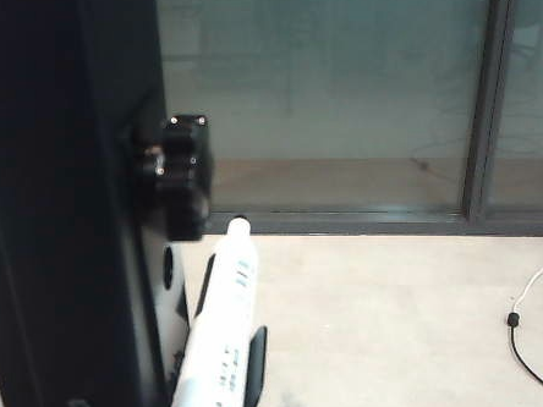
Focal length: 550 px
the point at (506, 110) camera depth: 1.73 m
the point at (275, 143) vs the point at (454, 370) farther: the point at (275, 143)
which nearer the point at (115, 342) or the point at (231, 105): the point at (115, 342)
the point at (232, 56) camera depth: 1.50 m
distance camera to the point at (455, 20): 1.56 m
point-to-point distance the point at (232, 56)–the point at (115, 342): 1.47 m
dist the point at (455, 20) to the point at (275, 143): 0.59 m
